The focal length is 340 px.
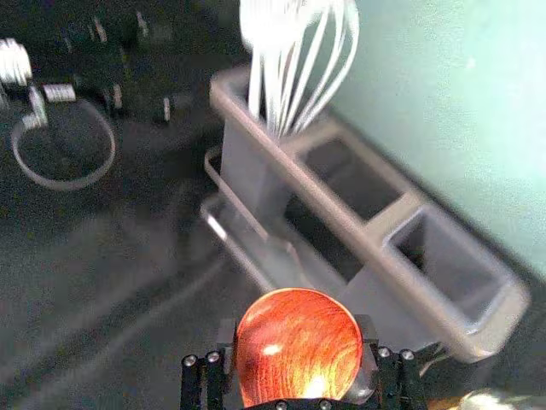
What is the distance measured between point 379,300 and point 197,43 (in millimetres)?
510

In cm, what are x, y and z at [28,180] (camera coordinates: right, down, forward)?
(-25.2, -2.6, 34.4)

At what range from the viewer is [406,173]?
18.06 inches

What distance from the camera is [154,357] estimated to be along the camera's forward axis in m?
0.28

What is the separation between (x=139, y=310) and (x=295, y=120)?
212 mm

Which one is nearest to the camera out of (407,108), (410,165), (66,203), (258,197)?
(258,197)

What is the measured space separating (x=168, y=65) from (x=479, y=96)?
22.05 inches

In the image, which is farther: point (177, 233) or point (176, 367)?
point (177, 233)

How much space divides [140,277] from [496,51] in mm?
663

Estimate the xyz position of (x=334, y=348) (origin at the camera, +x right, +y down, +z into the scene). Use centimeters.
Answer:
(2.8, 6.3, 14.8)

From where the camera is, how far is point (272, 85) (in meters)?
0.22

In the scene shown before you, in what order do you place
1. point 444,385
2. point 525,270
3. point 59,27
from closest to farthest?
point 444,385 < point 525,270 < point 59,27

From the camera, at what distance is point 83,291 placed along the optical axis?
0.30m

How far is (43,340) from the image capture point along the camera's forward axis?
0.887ft

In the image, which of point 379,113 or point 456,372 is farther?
point 379,113

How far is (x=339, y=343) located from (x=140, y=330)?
8.05 inches

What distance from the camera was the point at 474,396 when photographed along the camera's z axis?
8.79 inches

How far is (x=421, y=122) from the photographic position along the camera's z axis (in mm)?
737

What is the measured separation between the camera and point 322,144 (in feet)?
0.73

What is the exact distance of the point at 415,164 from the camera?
797mm

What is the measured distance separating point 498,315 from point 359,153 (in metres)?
0.12

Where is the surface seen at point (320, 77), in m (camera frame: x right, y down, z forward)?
(0.124, -0.334, 0.872)

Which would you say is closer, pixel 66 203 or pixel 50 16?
pixel 66 203
